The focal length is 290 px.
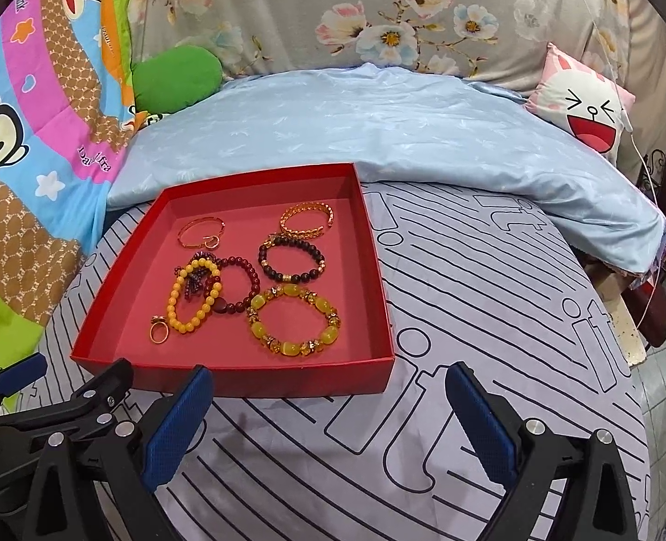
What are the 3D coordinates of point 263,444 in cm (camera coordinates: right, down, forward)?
(-4.5, 11.2, 15.7)

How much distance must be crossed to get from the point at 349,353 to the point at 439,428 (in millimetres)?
83

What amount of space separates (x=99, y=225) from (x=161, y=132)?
0.342 m

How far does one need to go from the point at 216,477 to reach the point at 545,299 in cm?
31.1

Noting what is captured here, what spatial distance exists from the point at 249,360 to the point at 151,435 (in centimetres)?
14.3

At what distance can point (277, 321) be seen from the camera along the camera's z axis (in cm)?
22.3

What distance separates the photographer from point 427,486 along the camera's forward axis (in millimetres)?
132

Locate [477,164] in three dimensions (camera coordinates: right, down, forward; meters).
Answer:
(0.204, -0.153, 0.349)

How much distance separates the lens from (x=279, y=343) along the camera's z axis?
0.662 ft

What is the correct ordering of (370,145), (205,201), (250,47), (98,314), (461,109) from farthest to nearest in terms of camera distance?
(250,47) > (461,109) > (370,145) > (205,201) > (98,314)

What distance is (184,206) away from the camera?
13.01 inches

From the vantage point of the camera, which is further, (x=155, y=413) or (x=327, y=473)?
(x=327, y=473)

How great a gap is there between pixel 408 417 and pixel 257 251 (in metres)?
0.208

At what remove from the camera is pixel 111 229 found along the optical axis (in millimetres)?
347

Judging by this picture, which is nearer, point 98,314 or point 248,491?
point 248,491

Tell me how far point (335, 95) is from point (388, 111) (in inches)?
7.33

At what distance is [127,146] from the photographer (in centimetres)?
46.4

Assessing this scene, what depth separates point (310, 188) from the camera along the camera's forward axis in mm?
329

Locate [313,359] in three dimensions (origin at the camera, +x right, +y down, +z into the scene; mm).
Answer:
(-14, 63, 197)

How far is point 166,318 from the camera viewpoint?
8.94 inches

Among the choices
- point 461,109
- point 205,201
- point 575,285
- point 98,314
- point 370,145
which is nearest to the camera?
point 98,314

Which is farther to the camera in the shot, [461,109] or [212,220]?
[461,109]

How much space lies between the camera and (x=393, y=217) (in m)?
0.312
